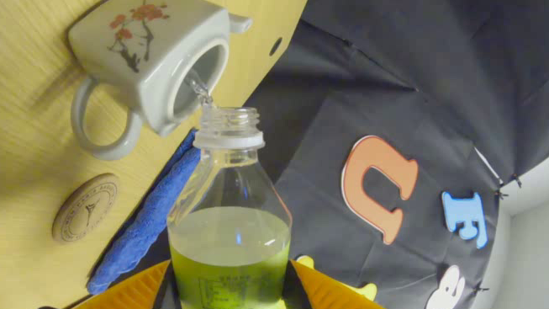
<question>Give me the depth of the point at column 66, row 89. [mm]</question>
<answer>Roughly 129 mm.</answer>
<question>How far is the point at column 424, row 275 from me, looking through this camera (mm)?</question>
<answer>Roughly 748 mm from the viewpoint.</answer>
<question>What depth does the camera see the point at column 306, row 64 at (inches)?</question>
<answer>Close to 34.6 in.</answer>
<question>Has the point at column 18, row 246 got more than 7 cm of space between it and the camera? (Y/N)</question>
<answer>Y</answer>
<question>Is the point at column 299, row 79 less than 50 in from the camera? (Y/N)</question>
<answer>Y</answer>
